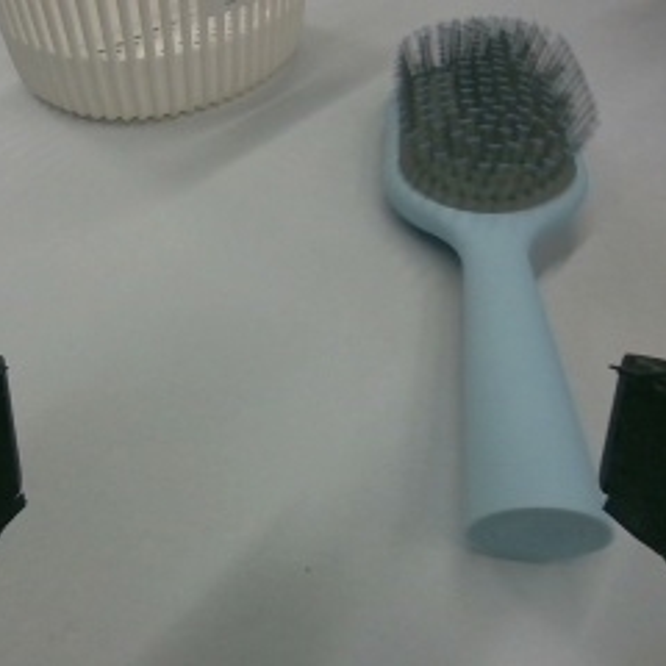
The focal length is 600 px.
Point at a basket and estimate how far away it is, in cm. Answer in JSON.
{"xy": [145, 54], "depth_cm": 24.1}
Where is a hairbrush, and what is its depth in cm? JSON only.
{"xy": [506, 278], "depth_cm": 18.8}
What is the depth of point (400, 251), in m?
0.227
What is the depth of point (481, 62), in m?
0.236
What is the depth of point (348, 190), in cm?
25.1
